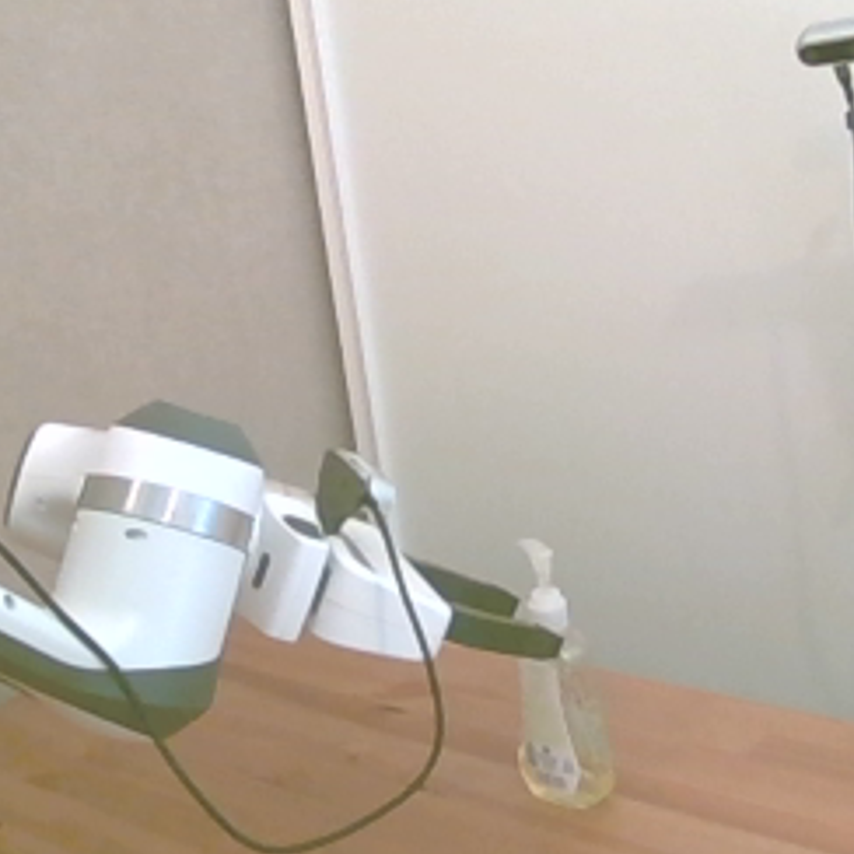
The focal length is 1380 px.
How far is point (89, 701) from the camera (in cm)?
69.4
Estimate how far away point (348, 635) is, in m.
0.800
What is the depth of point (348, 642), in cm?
80.1
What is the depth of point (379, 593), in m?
0.798
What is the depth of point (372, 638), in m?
0.802
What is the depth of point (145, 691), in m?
0.705
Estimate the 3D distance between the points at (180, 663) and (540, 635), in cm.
26.1
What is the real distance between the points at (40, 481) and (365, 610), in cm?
19.9
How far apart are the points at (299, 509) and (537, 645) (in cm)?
17.9
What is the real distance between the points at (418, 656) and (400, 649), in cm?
1.2
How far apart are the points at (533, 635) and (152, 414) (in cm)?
29.1
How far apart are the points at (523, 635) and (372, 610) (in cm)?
12.5
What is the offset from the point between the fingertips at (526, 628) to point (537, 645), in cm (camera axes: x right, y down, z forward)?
0.4, 0.5, -4.9
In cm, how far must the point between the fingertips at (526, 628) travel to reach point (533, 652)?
5.0
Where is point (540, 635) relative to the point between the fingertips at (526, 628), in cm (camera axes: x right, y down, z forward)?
0.6, -0.2, -5.0
